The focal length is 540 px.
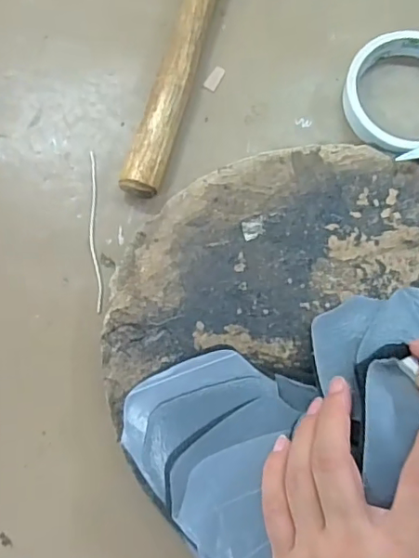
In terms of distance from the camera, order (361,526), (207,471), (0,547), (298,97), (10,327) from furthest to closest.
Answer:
(298,97)
(10,327)
(0,547)
(207,471)
(361,526)

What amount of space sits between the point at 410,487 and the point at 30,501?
0.217 metres

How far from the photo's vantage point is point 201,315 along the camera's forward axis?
332mm

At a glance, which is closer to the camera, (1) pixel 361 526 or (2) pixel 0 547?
(1) pixel 361 526

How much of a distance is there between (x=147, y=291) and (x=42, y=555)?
16.5 cm

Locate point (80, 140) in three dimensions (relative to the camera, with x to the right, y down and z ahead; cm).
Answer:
(-8.8, -9.4, 38.4)

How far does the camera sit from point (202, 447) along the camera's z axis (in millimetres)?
281

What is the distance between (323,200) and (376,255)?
5.0cm

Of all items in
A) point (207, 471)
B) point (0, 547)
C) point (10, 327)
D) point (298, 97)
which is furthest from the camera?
point (298, 97)

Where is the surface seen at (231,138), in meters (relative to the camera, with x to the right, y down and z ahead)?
(0.016, -0.096, 0.381)

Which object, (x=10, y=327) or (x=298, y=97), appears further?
(x=298, y=97)

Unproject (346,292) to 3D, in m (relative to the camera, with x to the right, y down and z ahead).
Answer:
(0.086, 0.009, 0.333)

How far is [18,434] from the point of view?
332 millimetres

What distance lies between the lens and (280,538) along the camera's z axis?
0.255m

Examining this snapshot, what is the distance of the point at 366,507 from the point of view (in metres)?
0.247

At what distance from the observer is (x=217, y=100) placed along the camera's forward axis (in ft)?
1.275

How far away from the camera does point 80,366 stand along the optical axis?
34.1cm

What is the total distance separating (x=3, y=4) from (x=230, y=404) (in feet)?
1.094

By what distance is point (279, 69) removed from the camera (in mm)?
396

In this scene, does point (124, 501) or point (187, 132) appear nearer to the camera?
point (124, 501)

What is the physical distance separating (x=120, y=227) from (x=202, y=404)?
0.452 ft

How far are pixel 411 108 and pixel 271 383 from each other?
223 millimetres

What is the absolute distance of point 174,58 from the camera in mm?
378
